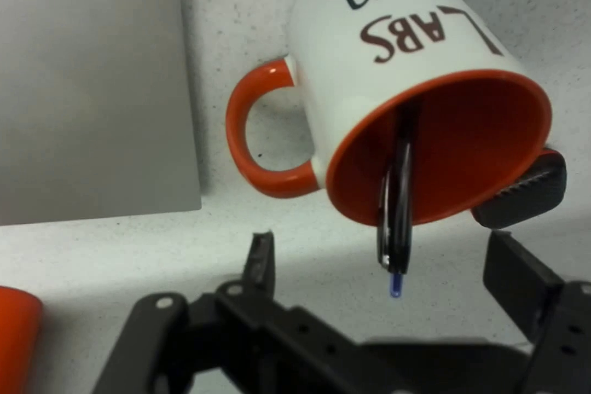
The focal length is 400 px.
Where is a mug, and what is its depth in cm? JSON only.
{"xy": [383, 52], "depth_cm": 14.0}
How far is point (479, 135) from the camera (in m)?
0.172
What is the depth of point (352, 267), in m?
0.413
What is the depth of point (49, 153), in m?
0.217
